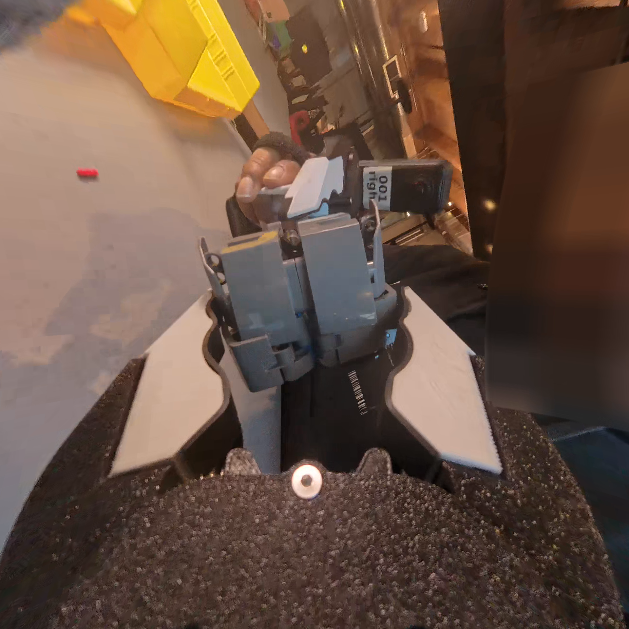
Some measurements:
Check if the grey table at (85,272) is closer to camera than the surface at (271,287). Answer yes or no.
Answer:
no
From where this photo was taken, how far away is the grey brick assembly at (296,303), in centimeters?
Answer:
It's 11.3 cm away.
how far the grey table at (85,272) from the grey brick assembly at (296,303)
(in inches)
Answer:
roughly 6.2 in
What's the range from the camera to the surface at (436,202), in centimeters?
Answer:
Somewhere near 23.6 cm.
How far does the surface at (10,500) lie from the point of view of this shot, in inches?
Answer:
Its depth is about 4.3 in.
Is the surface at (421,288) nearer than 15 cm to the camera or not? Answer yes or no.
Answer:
no
